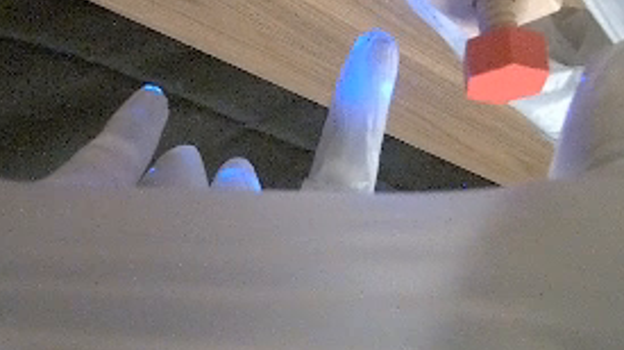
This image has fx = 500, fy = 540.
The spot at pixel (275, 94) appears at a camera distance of 56.5 cm.
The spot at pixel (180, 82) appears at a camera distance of 51.0 cm.
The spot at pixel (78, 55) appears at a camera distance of 46.2 cm.
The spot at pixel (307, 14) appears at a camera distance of 41.9 cm.
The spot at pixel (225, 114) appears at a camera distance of 53.6 cm.
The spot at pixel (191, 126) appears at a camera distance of 51.8 cm.
